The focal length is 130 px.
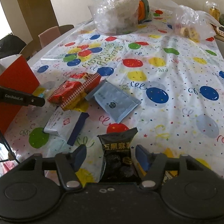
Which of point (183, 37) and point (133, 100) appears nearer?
point (133, 100)

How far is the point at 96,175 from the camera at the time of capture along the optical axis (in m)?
0.15

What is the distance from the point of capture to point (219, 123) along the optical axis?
0.16 meters

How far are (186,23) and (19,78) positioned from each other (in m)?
0.55

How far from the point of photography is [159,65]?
0.27 metres

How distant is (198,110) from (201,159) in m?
0.09

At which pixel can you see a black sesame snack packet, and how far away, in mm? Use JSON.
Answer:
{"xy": [117, 155], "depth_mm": 127}

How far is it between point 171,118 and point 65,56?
35.7 cm

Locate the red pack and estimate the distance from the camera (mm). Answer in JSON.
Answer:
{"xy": [73, 90], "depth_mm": 205}

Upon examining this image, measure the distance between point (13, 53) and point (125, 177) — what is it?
1.90m

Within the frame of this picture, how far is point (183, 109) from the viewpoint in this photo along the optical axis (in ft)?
0.63

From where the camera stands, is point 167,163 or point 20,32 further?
point 20,32

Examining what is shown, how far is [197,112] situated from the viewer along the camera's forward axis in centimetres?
18.5

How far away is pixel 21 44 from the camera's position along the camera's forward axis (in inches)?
50.82

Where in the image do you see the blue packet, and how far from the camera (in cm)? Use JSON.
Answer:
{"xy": [115, 101], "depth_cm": 20.7}

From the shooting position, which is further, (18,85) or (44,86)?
(44,86)

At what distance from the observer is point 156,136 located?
0.17m

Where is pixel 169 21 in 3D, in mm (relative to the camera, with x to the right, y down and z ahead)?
(275, -434, 454)

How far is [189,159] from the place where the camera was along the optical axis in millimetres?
75

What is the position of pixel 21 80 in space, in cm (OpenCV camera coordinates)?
(-21.5, -7.7, 24.3)
